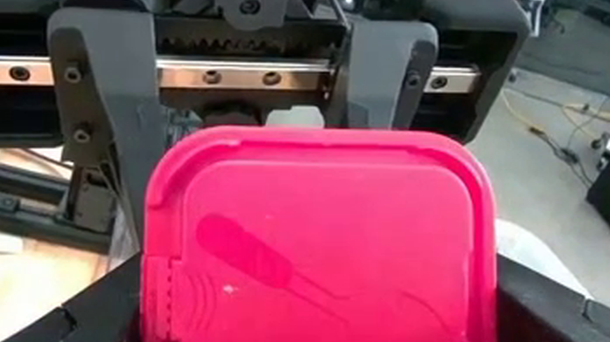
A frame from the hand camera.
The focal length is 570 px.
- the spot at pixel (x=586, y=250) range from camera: 297.6 centimeters
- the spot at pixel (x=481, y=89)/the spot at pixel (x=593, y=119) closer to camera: the spot at pixel (x=481, y=89)
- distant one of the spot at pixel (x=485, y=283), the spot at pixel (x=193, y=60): the spot at pixel (x=193, y=60)
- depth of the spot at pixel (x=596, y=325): 7.1 centimeters
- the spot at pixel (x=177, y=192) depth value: 7.2 centimeters
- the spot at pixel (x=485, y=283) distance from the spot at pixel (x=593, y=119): 525.0 centimeters
